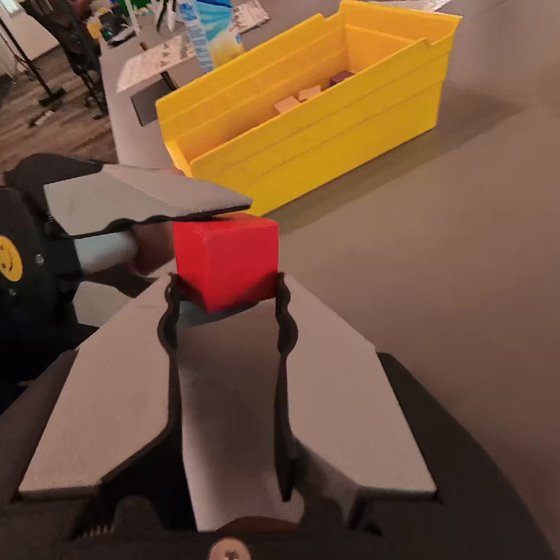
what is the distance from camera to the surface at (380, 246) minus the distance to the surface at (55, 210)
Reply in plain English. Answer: 195 millimeters behind.
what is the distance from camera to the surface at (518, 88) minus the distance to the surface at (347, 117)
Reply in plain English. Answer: 76 millimeters behind.
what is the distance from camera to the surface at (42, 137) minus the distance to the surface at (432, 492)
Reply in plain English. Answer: 3576 millimeters behind.
